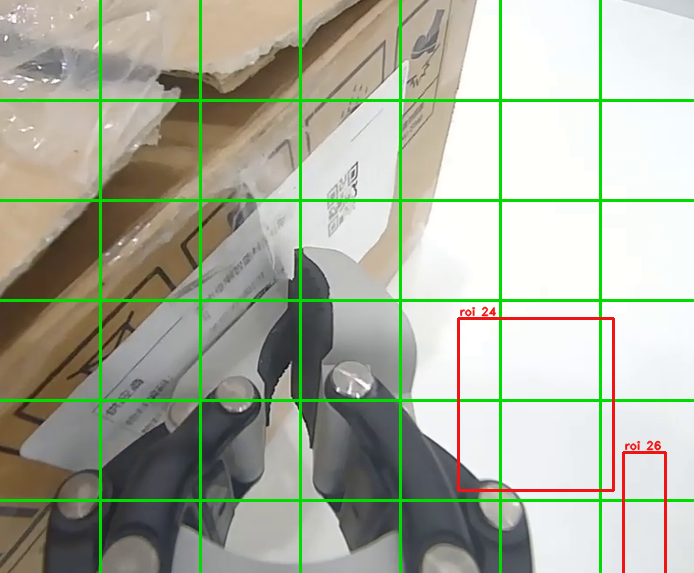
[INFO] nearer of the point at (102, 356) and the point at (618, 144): the point at (102, 356)
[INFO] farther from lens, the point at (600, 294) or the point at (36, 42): the point at (600, 294)
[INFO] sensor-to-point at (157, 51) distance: 2.9 inches
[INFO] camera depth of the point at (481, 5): 14.8 inches
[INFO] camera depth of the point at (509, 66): 13.1 inches
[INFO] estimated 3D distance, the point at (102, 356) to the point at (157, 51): 2.3 inches
